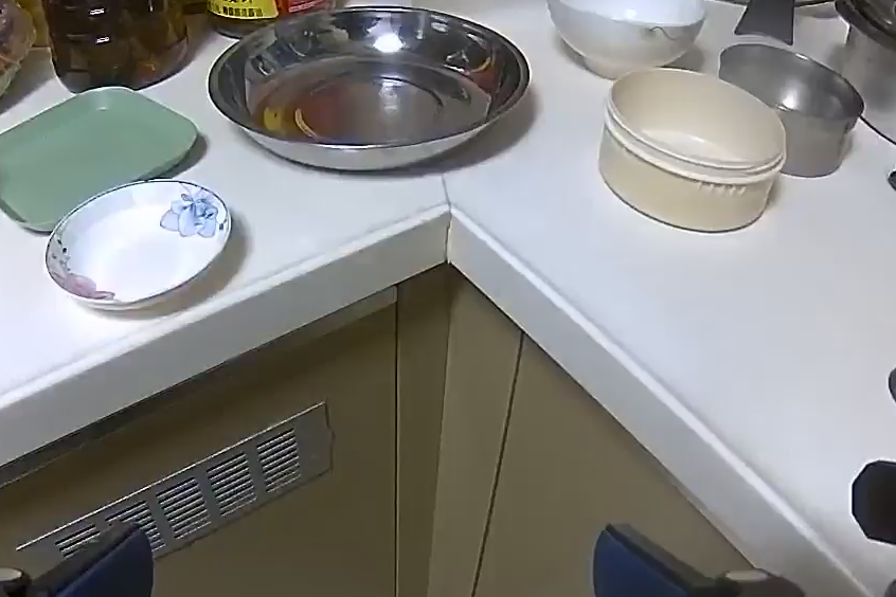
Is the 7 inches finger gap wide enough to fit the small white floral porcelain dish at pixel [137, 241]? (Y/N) Y
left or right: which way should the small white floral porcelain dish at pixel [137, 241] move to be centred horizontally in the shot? right
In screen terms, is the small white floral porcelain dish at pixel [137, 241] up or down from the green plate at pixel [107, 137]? down
